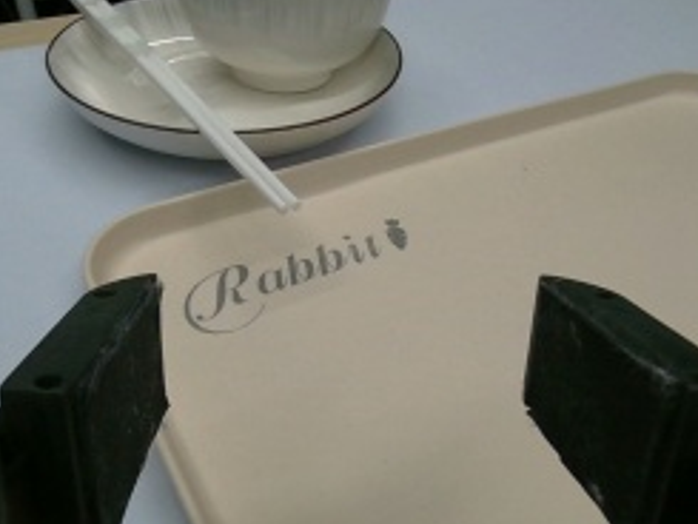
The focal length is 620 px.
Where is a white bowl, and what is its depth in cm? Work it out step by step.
Pixel: (283, 27)
Endpoints: (198, 34), (377, 34)
Size in the image = 377 - 198 = 179 px
True size ~ 8.9 cm
Distance from the camera = focal length * true size / size in the image = 620 * 8.9 / 179 = 30.8 cm
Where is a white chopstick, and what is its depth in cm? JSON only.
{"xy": [112, 24], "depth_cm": 32.0}
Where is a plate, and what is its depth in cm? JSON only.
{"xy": [109, 89], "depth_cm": 32.8}
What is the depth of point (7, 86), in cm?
34.7
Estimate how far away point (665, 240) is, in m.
0.270
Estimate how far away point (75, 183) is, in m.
0.281
